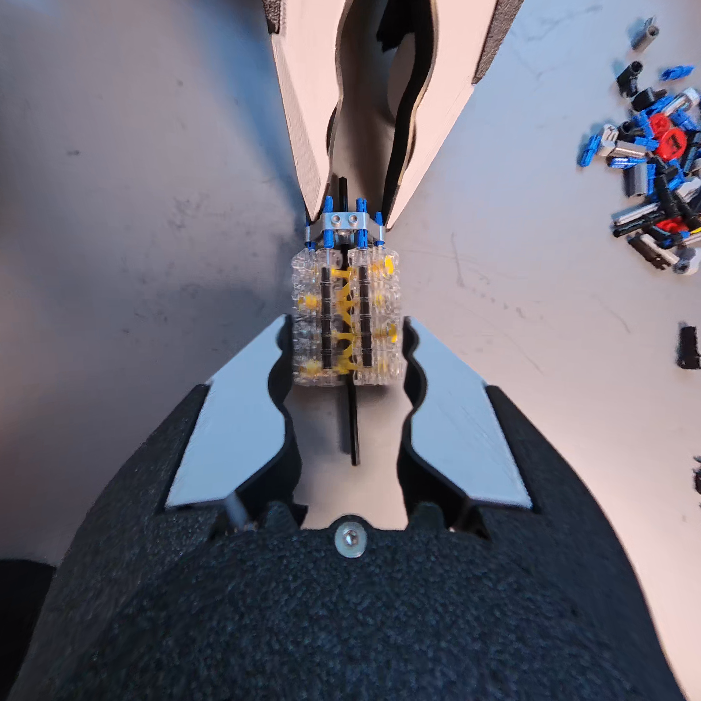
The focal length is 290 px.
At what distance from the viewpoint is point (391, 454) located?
0.528ft

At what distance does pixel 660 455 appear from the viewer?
0.165 m

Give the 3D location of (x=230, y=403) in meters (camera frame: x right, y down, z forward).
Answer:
(-0.035, 0.016, 0.086)

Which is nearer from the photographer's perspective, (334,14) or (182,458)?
(182,458)

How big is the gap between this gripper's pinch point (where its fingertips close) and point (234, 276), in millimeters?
69

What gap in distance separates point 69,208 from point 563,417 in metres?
0.293

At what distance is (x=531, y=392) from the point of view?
164 millimetres

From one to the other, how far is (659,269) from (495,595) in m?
0.213

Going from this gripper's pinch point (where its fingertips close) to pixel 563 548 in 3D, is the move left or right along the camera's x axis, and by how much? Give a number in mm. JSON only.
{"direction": "right", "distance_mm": 39}

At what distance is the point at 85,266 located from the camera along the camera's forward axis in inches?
6.21

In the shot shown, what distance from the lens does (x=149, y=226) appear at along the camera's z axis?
15.9cm

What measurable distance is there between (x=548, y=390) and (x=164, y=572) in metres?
0.183

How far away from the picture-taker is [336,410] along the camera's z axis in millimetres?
161

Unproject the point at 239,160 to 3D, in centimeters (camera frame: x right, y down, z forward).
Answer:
(-6.1, -10.4, 16.2)

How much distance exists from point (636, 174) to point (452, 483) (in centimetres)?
20.9

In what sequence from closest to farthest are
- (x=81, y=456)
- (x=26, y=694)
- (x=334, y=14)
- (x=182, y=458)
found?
(x=26, y=694), (x=182, y=458), (x=334, y=14), (x=81, y=456)

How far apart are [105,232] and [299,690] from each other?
0.205 metres

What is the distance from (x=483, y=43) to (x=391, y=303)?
0.335 ft

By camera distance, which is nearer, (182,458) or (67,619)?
(67,619)

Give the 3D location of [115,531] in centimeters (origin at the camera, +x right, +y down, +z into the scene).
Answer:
(-4.5, 3.5, 5.6)

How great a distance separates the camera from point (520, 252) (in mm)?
166

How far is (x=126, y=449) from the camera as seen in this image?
0.514 feet

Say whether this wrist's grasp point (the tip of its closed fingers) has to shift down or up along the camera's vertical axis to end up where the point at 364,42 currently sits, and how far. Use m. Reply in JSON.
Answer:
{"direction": "up", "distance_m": 0.158}

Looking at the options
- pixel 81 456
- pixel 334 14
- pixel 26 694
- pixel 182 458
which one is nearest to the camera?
pixel 26 694

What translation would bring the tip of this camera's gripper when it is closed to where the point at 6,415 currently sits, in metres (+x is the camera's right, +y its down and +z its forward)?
(-0.181, 0.049, 0.002)

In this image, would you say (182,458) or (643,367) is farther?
(643,367)

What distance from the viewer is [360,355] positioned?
0.140 metres
